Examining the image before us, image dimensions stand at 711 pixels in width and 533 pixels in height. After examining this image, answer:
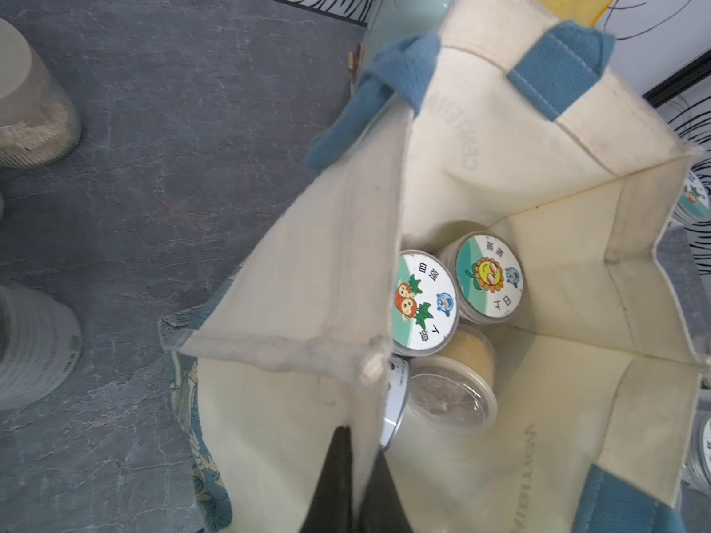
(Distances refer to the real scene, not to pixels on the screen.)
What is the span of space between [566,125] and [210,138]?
31.8 centimetres

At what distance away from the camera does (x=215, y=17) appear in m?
0.36

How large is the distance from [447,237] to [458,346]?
105 millimetres

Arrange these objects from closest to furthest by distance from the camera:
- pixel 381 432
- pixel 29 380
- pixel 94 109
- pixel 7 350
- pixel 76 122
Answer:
pixel 381 432
pixel 7 350
pixel 29 380
pixel 76 122
pixel 94 109

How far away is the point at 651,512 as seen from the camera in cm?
17.0

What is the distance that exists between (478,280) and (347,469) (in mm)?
230

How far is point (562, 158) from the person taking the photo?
7.81 inches

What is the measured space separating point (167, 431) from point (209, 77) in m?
0.34

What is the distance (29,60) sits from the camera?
0.21 meters

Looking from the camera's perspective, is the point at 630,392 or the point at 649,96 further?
the point at 649,96

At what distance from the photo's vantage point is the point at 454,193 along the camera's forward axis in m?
0.26

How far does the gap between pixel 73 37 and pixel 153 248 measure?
0.23m

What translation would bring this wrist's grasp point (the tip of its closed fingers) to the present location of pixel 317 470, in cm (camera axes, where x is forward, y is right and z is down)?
(0.5, -1.2, 1.3)

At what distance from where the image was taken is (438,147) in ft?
0.69

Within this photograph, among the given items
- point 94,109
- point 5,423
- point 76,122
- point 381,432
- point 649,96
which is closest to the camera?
point 381,432

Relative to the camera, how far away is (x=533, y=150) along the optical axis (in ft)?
0.66

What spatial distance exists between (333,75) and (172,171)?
9.19 inches

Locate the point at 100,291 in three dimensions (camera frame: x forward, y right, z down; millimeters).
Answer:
(255, -220, 20)

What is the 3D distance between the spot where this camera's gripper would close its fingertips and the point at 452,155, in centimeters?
19.2

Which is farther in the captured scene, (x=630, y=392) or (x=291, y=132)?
(x=291, y=132)

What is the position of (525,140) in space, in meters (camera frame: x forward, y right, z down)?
(0.196, 0.110, -0.077)

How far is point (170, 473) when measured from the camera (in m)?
0.24

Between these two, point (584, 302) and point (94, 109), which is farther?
point (94, 109)

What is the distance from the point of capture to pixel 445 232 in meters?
0.30

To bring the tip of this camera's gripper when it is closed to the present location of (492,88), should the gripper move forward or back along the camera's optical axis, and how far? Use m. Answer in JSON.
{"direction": "forward", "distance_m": 0.081}

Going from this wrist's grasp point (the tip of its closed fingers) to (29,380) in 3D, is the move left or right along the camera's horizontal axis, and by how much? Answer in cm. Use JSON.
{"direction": "left", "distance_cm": 21.4}

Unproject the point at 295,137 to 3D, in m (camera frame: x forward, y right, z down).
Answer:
(0.353, -0.071, -0.143)
